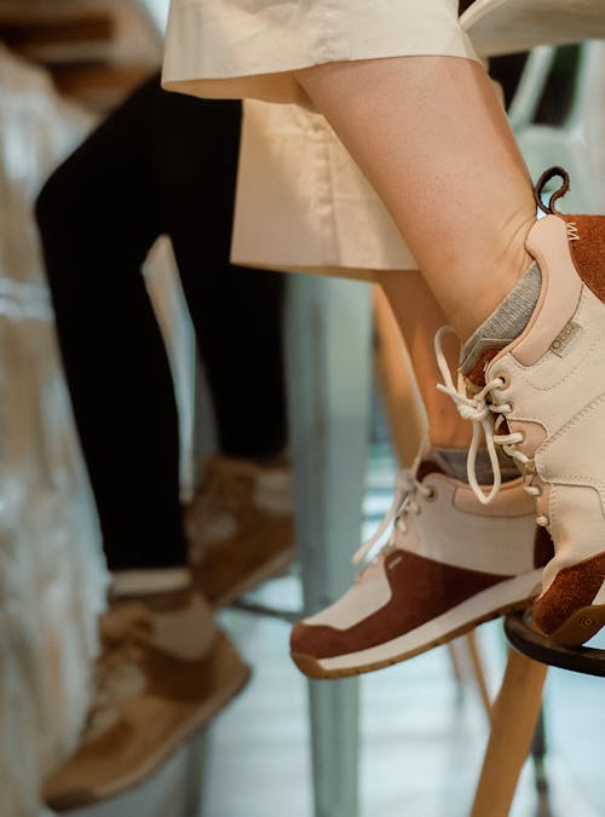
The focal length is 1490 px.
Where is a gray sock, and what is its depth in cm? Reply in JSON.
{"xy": [505, 318], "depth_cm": 110.4}
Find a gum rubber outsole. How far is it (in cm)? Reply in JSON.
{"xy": [448, 637], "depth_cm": 126.6}
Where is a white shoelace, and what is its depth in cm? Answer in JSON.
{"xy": [485, 425], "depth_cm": 114.5}
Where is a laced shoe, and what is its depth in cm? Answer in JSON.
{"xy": [426, 576], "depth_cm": 128.6}
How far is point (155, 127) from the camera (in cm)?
183.9
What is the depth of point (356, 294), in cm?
182.6
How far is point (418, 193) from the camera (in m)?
1.137
